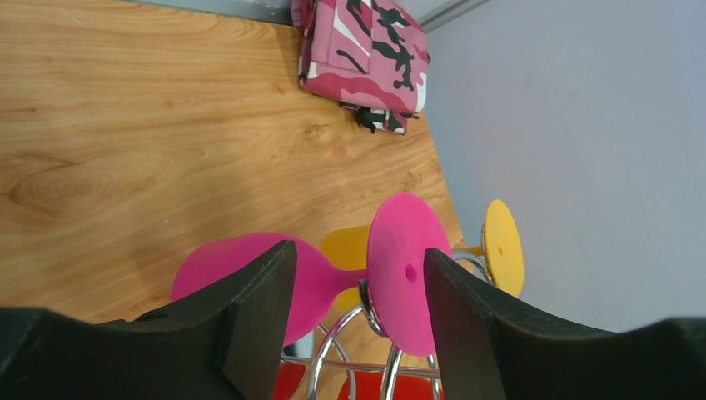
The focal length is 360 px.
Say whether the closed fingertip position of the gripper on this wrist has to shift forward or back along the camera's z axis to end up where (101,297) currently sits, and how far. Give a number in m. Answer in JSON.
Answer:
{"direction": "forward", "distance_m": 0.120}

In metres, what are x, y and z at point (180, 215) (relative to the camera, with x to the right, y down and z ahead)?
(-0.165, 0.011, 0.328)

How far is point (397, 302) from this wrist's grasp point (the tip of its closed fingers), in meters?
0.029

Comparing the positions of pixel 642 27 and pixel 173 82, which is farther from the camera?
pixel 642 27

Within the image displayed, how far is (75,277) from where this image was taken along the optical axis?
10.22 inches

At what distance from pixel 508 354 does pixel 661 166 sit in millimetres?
775

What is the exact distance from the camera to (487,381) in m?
0.071

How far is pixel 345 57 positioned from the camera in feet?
1.603

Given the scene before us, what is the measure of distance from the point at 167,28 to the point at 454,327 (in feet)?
1.296

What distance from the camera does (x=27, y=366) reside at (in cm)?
3.3

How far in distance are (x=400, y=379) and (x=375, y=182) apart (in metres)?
0.317

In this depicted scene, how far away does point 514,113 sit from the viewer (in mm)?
742

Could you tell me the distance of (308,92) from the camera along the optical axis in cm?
49.2

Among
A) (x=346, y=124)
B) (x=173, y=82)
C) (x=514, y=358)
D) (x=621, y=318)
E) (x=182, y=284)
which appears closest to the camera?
(x=514, y=358)

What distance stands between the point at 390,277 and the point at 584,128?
69.5cm

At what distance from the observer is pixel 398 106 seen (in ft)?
1.873

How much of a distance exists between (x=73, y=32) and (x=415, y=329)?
0.348m

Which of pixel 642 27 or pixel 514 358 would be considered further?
pixel 642 27

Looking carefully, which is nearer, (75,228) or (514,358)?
(514,358)

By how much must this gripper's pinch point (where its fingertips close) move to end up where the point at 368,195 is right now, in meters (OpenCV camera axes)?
(0.015, -0.031, 0.411)

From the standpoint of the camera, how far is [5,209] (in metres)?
0.238

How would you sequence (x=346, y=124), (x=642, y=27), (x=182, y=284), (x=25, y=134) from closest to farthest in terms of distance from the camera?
(x=182, y=284) < (x=25, y=134) < (x=346, y=124) < (x=642, y=27)

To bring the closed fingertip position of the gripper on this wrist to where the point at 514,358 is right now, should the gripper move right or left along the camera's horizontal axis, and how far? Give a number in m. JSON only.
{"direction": "right", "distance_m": 0.026}

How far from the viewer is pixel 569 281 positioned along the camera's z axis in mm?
779

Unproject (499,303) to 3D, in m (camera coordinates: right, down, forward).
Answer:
(0.033, 0.023, 0.083)

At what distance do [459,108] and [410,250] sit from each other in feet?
2.300

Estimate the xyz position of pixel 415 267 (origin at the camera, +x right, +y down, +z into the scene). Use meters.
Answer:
(0.027, 0.031, 0.172)
